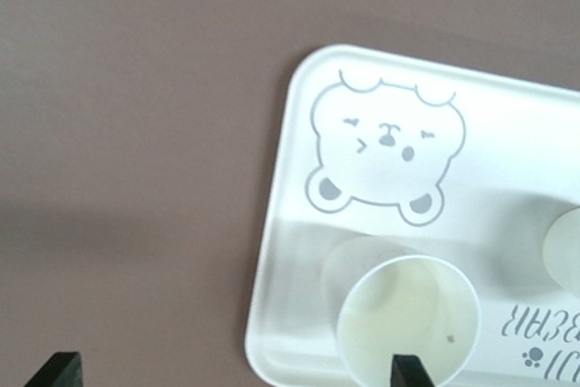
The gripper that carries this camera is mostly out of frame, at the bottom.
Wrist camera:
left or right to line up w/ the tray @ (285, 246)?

right

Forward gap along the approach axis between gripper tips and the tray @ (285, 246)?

6.9 inches

